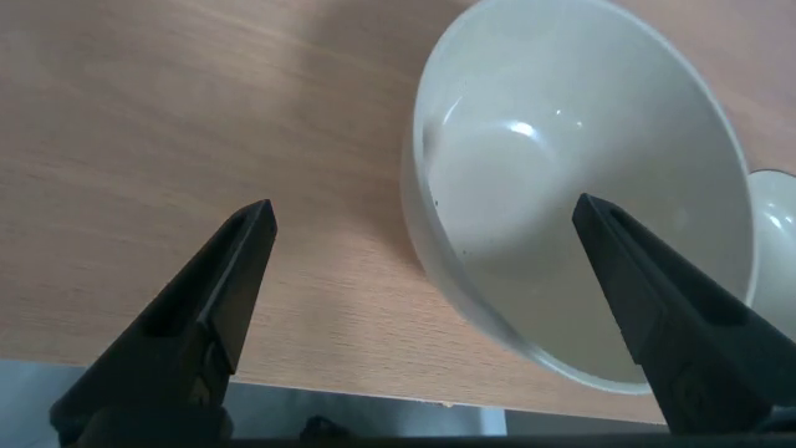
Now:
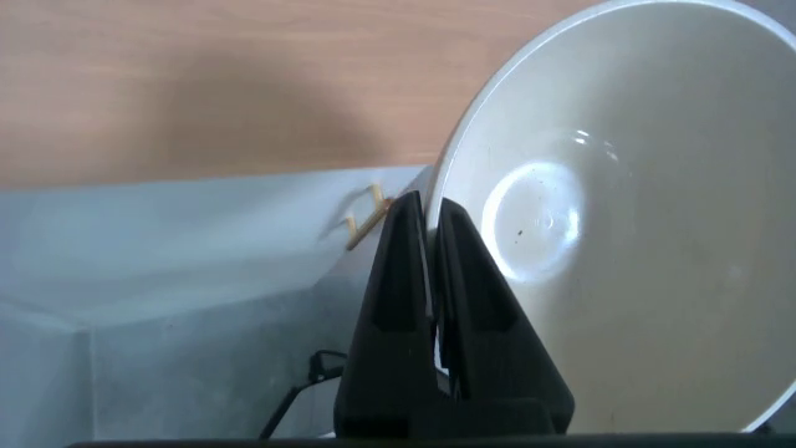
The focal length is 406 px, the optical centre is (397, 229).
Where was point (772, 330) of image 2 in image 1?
out of view
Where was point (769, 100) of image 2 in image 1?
out of view
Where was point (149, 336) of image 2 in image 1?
hidden
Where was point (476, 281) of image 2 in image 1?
on the gripper
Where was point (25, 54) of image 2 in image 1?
out of view
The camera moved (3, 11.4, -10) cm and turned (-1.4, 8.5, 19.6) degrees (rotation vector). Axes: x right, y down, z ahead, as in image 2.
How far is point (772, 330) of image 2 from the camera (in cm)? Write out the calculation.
In image 1: out of view, so can't triangulate
Estimated depth ≈ 13.8 cm
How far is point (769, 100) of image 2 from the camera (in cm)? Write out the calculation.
In image 1: out of view, so can't triangulate
Estimated depth ≈ 12.5 cm
